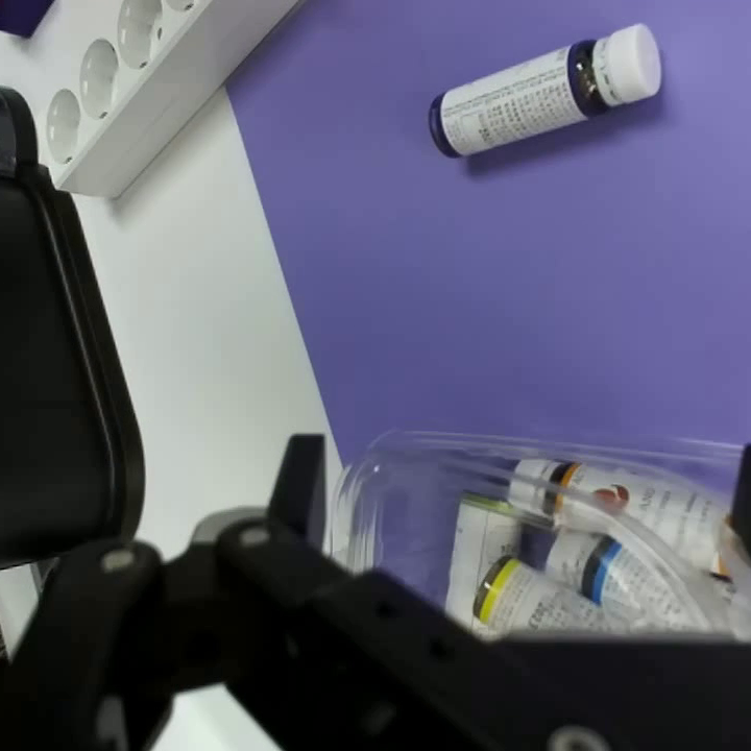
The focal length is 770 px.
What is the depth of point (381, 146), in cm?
32.7
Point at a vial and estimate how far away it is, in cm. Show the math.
Pixel: (599, 74)
Edge pixels: (431, 133), (658, 54)
Apparent size = sqrt((658 - 431)^2 + (133 - 54)^2) = 240 px
Actual size ≈ 8.1 cm
Distance = focal length * actual size / apparent size = 770 * 8.1 / 240 = 26.0 cm
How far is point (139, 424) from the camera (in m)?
0.464
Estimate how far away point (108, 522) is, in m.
0.466
